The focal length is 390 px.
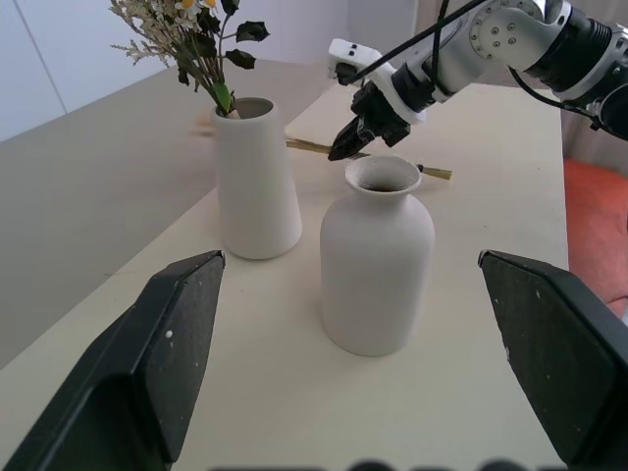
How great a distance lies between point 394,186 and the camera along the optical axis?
0.832ft

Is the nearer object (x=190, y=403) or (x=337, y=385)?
(x=190, y=403)

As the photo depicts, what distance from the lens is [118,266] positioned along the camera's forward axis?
1.255ft

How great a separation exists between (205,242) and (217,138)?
12.4 cm

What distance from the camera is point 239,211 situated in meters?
0.351

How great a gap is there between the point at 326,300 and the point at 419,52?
0.253 meters

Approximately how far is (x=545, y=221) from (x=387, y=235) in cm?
26.7

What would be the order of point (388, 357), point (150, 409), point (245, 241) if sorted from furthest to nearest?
point (245, 241), point (388, 357), point (150, 409)

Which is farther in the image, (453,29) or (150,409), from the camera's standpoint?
(453,29)

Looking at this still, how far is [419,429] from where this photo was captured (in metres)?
0.251

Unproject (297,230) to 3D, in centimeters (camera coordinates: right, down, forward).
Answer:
(-1.7, -0.8, 39.1)

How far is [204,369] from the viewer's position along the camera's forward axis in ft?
0.280

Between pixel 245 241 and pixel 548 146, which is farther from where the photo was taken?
pixel 548 146

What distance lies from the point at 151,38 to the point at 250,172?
0.123 metres

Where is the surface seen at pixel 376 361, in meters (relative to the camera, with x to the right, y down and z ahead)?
(0.046, 0.093, 0.291)

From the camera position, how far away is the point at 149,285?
0.246ft

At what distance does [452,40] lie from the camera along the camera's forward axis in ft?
1.108

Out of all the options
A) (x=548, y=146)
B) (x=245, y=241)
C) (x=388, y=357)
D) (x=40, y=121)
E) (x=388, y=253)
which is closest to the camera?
(x=388, y=253)

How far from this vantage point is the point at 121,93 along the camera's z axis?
769mm

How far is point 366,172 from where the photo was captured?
10.14 inches

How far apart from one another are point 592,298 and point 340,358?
242 mm

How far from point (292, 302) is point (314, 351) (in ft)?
0.175

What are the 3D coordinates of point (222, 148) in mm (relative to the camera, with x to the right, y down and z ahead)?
(-78, -76, 323)
